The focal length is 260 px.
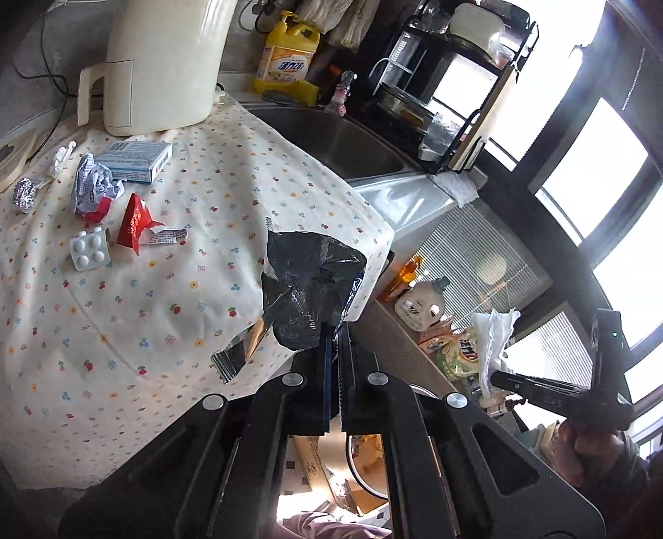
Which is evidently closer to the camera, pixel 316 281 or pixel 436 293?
pixel 316 281

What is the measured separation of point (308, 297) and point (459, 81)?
88.7cm

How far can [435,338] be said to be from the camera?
2.767ft

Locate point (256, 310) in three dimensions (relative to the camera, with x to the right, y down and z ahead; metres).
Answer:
(-0.062, 0.037, 0.202)

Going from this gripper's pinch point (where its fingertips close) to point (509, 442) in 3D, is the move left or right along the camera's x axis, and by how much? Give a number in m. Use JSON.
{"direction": "right", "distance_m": 0.046}

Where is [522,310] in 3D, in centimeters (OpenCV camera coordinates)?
(65.6, 15.6, 68.5)

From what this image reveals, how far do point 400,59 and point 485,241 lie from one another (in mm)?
641

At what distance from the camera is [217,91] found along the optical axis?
38.0 centimetres

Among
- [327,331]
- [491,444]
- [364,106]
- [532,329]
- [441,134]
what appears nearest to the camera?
[491,444]

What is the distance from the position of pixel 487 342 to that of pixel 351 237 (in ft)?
0.631

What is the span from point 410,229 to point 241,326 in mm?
305

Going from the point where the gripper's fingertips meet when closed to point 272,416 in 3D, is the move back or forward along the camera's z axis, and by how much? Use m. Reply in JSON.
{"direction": "back", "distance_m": 0.074}

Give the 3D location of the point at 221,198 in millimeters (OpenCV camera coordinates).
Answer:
(-121, -74, 258)

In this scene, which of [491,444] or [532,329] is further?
[532,329]

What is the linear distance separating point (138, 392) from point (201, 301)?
9.6cm

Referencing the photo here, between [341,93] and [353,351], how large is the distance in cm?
56.3

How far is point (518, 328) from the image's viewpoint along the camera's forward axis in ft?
2.318

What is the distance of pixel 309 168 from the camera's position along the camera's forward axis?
33.5cm

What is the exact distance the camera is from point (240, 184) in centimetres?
27.1

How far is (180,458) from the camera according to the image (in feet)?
0.135

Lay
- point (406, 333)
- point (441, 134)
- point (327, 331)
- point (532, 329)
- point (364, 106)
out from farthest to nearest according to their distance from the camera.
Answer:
point (406, 333) → point (532, 329) → point (364, 106) → point (441, 134) → point (327, 331)

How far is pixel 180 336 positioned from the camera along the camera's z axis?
0.519 feet

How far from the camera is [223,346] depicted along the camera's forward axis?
189 millimetres

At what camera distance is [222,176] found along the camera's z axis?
0.279 m

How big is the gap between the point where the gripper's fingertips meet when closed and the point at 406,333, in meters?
0.889

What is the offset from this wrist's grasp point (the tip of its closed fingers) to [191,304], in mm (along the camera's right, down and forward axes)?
(-105, -5, 40)

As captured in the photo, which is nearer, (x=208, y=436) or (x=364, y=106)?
(x=208, y=436)
